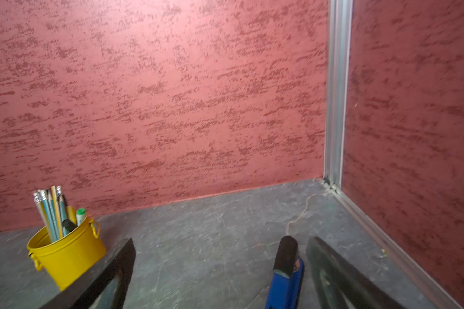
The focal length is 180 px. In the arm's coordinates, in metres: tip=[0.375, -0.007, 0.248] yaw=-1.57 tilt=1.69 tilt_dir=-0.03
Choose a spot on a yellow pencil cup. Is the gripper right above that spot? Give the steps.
Yellow pencil cup: pixel (69, 256)
Spot straight below the gripper: below the picture
Offset right in the picture: about -0.328 m
Offset up in the picture: about 0.178 m
Picture right, in the arm's axes = (cos(yaw), sin(yaw)) = (cos(-1.57), sin(-1.57)) = (0.001, -1.000)
Picture up, in the arm's axes = (-sin(yaw), cos(yaw)) = (1.000, 0.001)
Move = offset right * picture right + offset up * picture up = -0.328 * (0.001, -1.000) + 0.178 * (1.000, 0.001) = (0.178, 0.328) m
New position = tip + move = (0.375, -0.007) + (0.178, 0.328) = (0.553, 0.321) m
Distance to move = sqrt(0.178^2 + 0.328^2) = 0.373 m
Lined up (within 0.02 m)? 0.373 >= 0.02, so no
